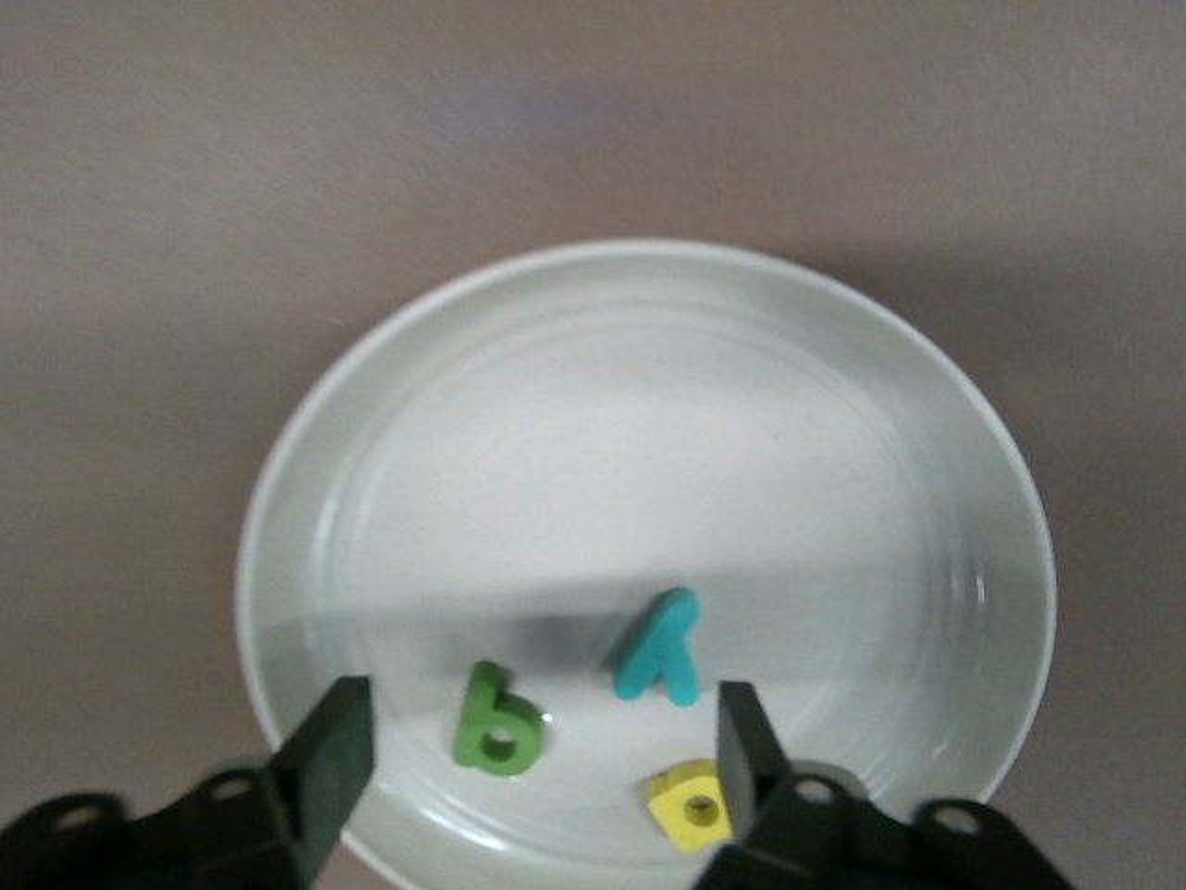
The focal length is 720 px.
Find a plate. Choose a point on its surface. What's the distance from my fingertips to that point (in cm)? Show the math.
Where the fingertips would meet: at (550, 709), depth ≈ 16.4 cm
Plate: at (586, 431), depth ≈ 18.1 cm
Forward = object depth − fingertip depth = 18.1 − 16.4 = 1.7 cm
Right of the fingertips ≈ 0.8 cm
Down from the fingertips ≈ -6.4 cm
Straight-line distance = √(forward² + right² + down²) = √(1.7² + 0.8² + (-6.4)²) = 6.7 cm
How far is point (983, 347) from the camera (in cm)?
17.6
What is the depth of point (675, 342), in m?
0.169
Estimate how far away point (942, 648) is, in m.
0.186
